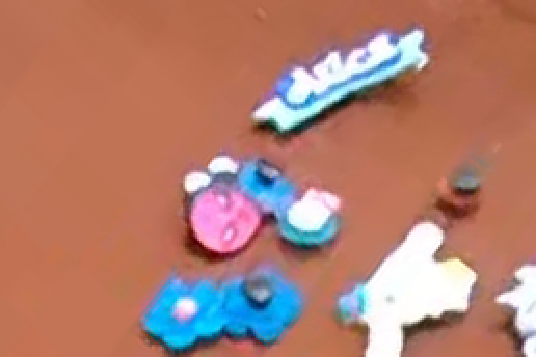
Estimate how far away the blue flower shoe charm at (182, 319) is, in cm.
48.2
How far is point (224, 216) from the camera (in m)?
0.506
